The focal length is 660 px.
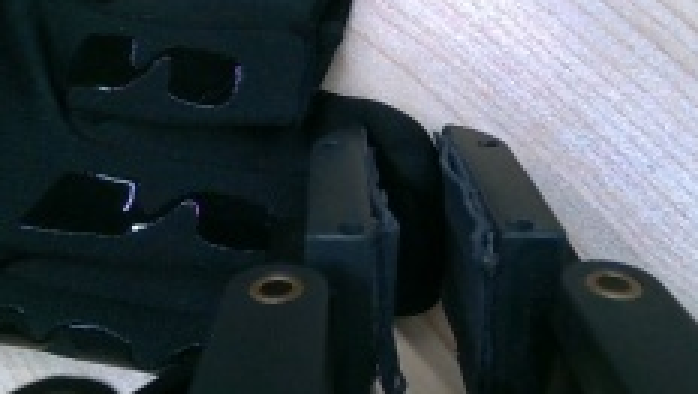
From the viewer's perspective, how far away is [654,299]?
0.066 metres

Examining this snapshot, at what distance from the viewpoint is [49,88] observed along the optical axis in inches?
3.70

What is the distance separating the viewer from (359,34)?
0.122m

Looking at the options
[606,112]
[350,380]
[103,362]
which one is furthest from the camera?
[606,112]

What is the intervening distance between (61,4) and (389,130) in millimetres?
53

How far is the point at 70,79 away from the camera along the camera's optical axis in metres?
0.095

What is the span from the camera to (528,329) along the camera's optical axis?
0.246 feet

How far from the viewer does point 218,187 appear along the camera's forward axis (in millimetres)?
91

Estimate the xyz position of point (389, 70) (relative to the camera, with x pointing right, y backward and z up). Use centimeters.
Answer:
(0.8, -12.0, 2.4)

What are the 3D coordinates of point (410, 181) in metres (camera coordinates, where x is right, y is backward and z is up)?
(0.009, -0.092, 0.002)

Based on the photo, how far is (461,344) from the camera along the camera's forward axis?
84mm

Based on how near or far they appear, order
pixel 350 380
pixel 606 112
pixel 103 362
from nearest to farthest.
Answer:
pixel 350 380
pixel 103 362
pixel 606 112

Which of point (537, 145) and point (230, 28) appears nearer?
point (230, 28)

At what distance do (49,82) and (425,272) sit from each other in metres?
0.061

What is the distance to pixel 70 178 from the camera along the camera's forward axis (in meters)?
0.092

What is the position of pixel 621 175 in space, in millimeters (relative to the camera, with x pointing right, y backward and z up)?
(47, -112, 4)

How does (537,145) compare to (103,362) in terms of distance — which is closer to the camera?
(103,362)

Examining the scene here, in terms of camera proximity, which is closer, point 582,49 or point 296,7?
point 296,7

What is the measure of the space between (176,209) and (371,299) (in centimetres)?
3.3

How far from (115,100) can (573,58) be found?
0.258 ft

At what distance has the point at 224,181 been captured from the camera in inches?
3.60

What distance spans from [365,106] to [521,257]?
0.044 meters

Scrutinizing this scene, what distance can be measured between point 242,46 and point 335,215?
33 mm
